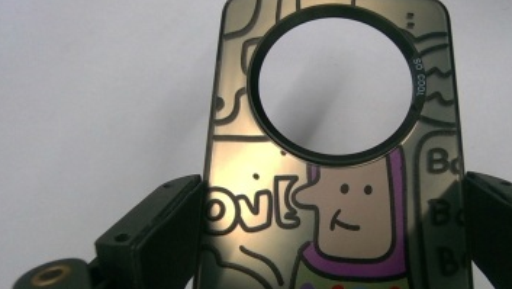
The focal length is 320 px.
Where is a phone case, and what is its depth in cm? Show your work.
Pixel: (334, 262)
Opposite edges: (205, 171), (461, 171)
Apparent size = 461 - 205 = 256 px
Real size ≈ 7.1 cm
Depth = focal length × real size / apparent size = 320 × 7.1 / 256 = 8.9 cm
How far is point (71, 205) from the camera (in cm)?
15.0
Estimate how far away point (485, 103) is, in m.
0.17
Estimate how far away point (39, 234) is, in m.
0.14
